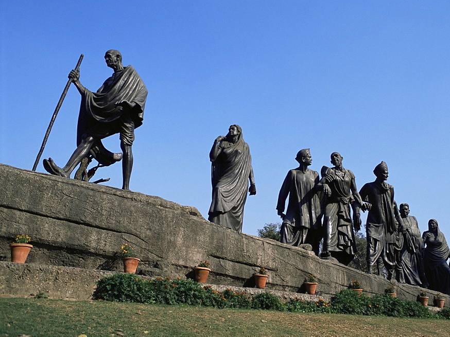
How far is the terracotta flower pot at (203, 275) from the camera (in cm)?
775.4
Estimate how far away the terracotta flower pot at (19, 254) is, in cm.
614.5
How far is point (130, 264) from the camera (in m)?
6.93
